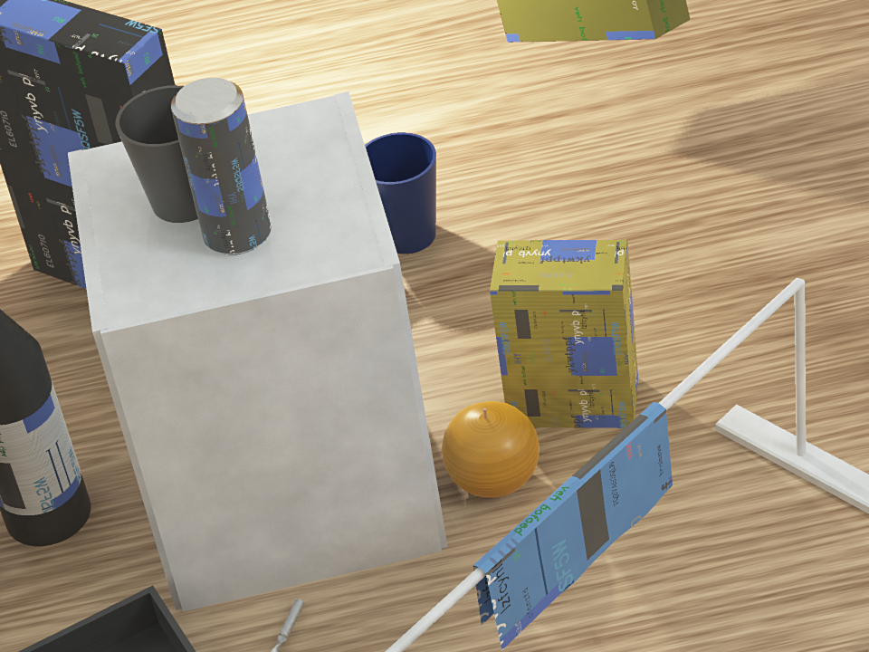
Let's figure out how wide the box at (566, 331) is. Around 12 cm across.
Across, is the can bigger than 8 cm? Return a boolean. False
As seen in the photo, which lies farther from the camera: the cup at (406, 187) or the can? the cup
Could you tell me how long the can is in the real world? close to 14 cm
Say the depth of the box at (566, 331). Roughly 192 cm from the viewpoint.
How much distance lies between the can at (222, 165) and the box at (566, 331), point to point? ~39 cm
